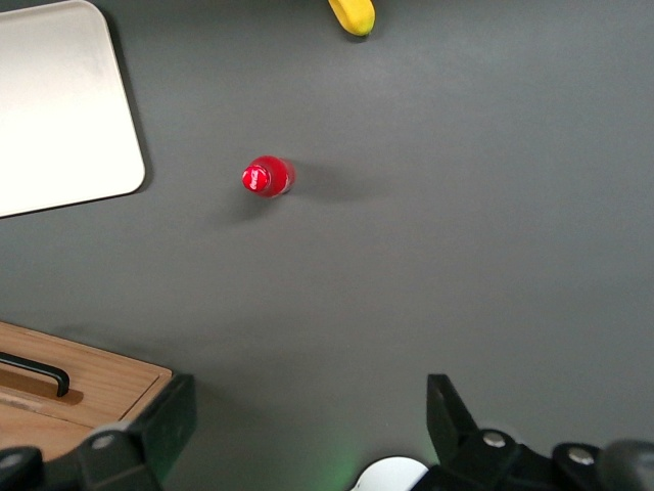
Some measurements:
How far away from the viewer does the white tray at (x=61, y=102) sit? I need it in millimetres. roughly 572 millimetres
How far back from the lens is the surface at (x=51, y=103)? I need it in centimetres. roughly 57.2 centimetres
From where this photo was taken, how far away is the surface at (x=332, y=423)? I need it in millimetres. roughly 676 millimetres
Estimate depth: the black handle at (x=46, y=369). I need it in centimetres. roughly 52.8 centimetres
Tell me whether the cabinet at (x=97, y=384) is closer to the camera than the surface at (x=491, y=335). yes
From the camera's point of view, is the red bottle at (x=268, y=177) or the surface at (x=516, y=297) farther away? the surface at (x=516, y=297)
